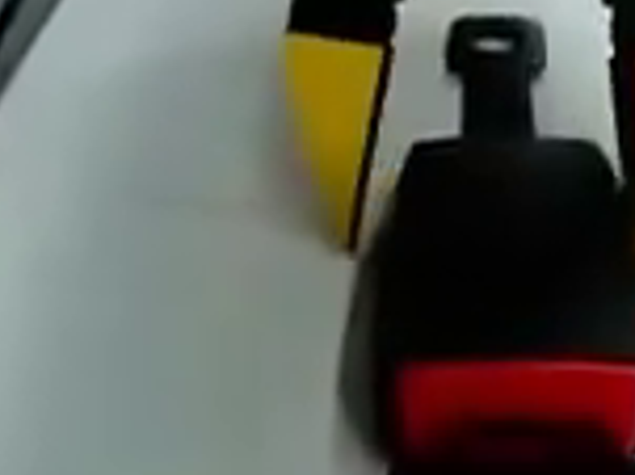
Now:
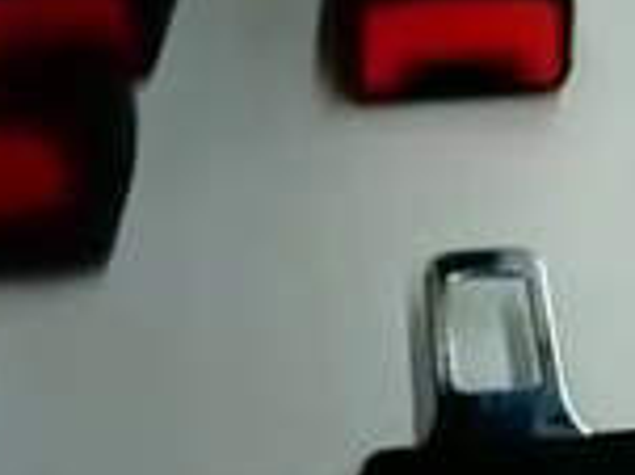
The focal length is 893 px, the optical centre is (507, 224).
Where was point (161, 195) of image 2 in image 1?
out of view
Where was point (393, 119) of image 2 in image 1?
out of view
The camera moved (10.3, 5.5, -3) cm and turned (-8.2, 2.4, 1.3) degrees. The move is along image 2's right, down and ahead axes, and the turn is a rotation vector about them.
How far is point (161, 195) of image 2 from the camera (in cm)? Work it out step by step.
In image 1: out of view, so can't triangulate
Depth ~ 18.3 cm
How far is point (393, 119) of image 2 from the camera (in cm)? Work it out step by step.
In image 1: out of view, so can't triangulate
Depth ~ 19.9 cm
